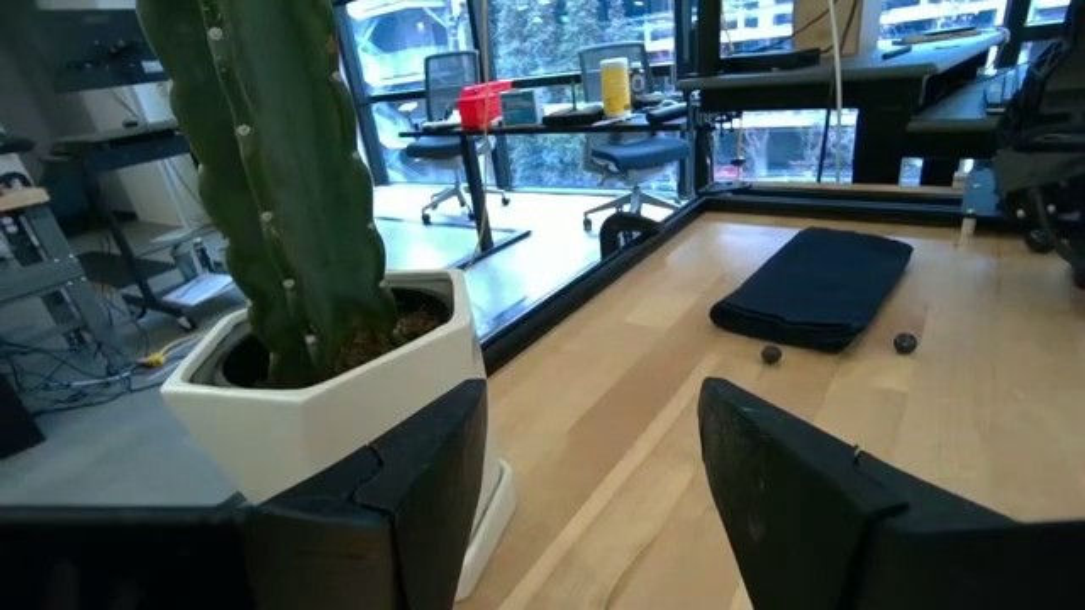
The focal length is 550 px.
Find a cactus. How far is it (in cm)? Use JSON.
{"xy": [272, 170], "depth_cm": 20.9}
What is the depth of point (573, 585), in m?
0.276
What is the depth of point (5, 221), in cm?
208.1
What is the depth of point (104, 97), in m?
3.077
